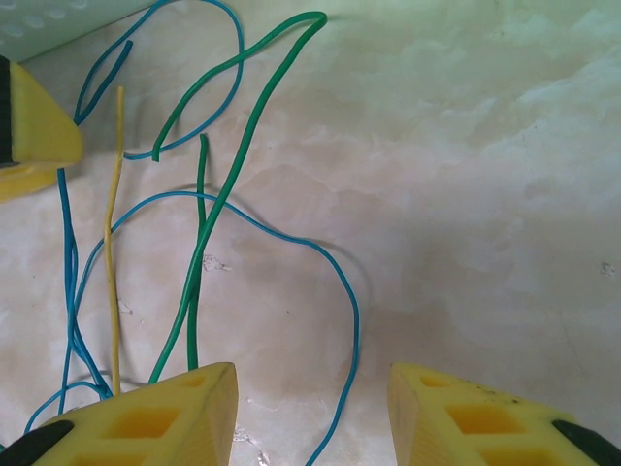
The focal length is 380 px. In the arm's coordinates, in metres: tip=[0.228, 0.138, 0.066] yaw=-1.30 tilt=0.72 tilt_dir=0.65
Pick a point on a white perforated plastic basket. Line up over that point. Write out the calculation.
White perforated plastic basket: at (35, 26)
Going straight down, the gripper lands at: (357, 359)
Error right in the picture ≈ -0.170 m
Error up in the picture ≈ 0.174 m
Picture right, in the arm's axes = (cos(yaw), sin(yaw)) = (cos(-1.30), sin(-1.30)) = (0.267, -0.964)
Picture up, in the arm's axes = (-sin(yaw), cos(yaw)) = (0.964, 0.267)
Move = error right × picture right + error up × picture up = -0.170 × (0.267, -0.964) + 0.174 × (0.964, 0.267) = (0.122, 0.210) m
Target = tip + move = (0.228, 0.138) + (0.122, 0.210) = (0.350, 0.348) m
Distance to move = √(0.122² + 0.210²) = 0.243 m
Lined up to begin with (within 0.02 m)? 0.243 ≥ 0.02, so no
